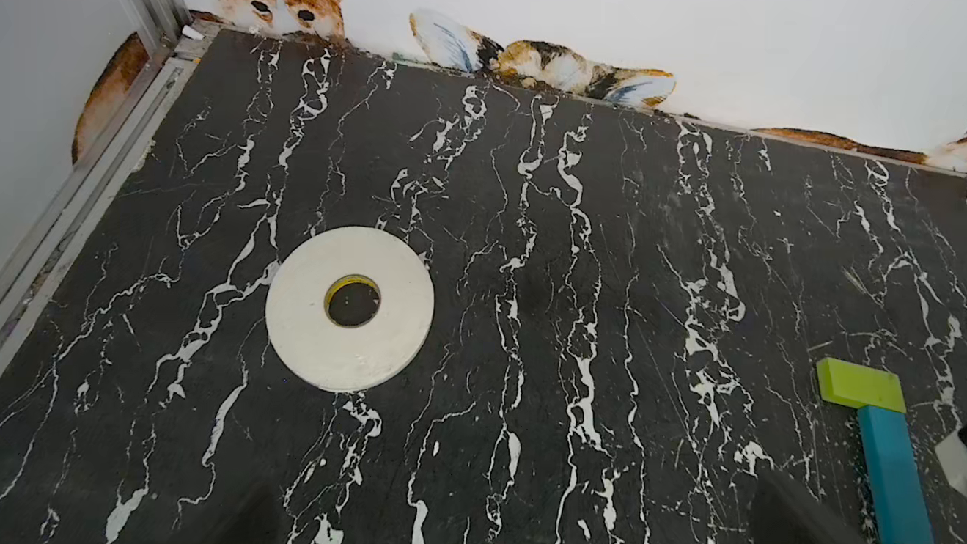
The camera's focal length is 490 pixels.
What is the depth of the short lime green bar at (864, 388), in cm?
36.9
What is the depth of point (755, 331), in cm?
41.6
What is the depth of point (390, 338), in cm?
36.3
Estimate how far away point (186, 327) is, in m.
0.35
